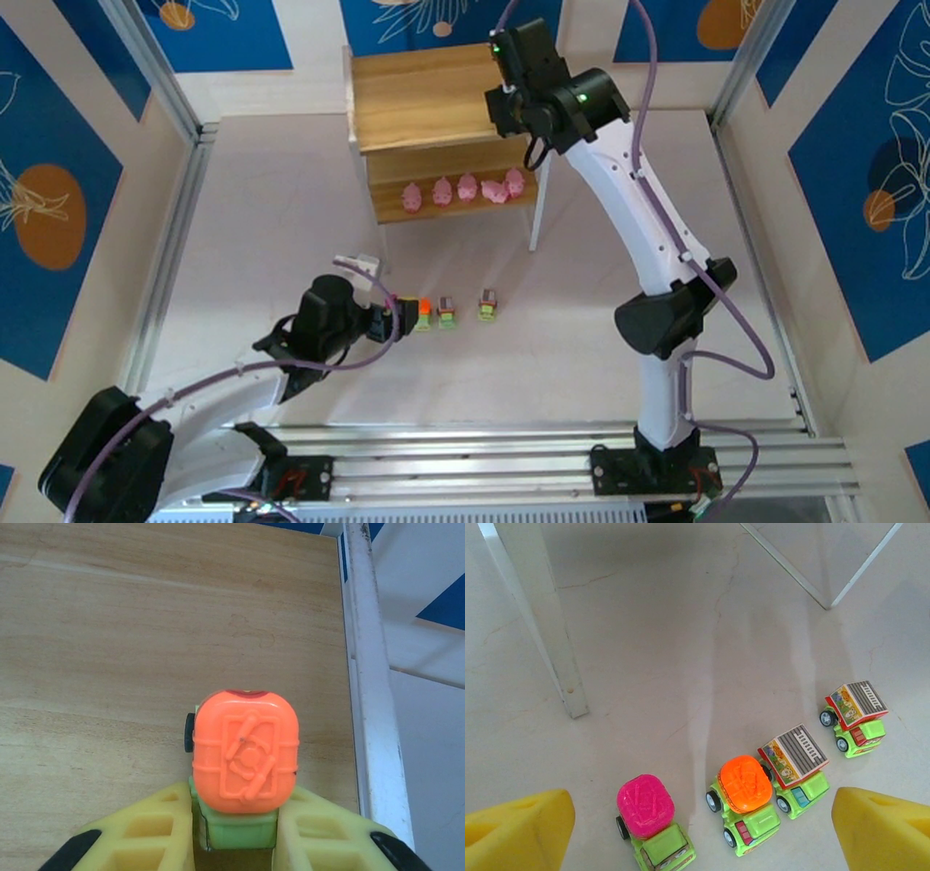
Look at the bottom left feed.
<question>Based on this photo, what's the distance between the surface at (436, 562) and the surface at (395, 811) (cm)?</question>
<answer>I get 39.0 cm.</answer>
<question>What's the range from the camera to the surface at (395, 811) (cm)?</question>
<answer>Looks like 8.3 cm.</answer>
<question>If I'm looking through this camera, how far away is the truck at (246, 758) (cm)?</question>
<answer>Roughly 6.4 cm.</answer>
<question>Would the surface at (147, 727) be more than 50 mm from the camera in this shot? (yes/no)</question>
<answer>Yes</answer>
